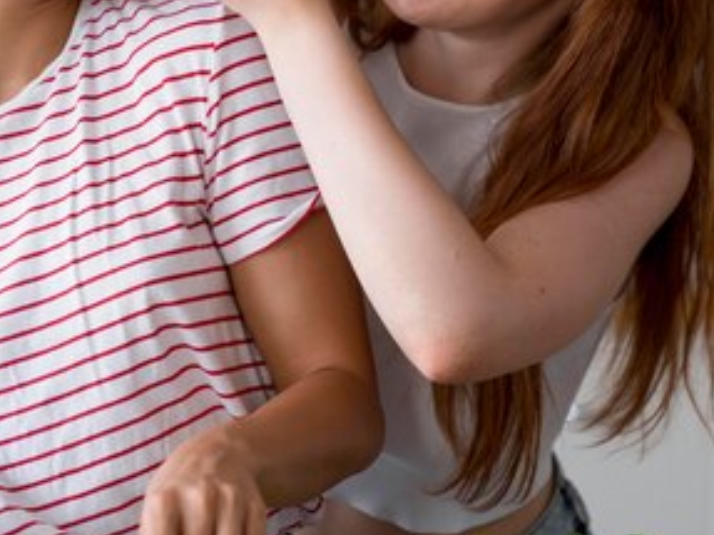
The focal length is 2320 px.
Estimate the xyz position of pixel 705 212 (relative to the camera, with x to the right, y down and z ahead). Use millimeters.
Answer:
(316, -50, 2113)

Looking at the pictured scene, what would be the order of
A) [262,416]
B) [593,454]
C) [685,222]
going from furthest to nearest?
[593,454] > [685,222] > [262,416]

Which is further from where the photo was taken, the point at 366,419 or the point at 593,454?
the point at 593,454

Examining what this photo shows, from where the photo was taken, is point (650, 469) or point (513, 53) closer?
point (513, 53)

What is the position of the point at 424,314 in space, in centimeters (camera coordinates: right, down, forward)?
(5, 4, 182)

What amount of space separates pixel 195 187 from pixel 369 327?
31cm

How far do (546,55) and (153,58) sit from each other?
0.41 meters

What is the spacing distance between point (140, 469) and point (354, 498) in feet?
1.07

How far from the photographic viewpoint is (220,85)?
1970 millimetres

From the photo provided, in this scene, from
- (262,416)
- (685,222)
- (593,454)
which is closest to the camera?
(262,416)

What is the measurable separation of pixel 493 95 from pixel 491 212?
0.59 ft

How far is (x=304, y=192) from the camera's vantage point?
197 cm

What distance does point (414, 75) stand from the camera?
2.23 metres

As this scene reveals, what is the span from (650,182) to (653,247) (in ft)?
0.47

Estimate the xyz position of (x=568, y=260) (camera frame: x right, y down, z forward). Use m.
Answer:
(0.17, -0.01, 1.92)

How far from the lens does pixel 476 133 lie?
84.9 inches

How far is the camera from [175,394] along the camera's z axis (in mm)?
1934

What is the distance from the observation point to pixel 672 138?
6.79ft

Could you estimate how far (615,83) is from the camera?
2.06 m

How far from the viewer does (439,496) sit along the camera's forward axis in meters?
2.17

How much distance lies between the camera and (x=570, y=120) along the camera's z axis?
6.70ft

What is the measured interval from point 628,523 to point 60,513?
183 cm
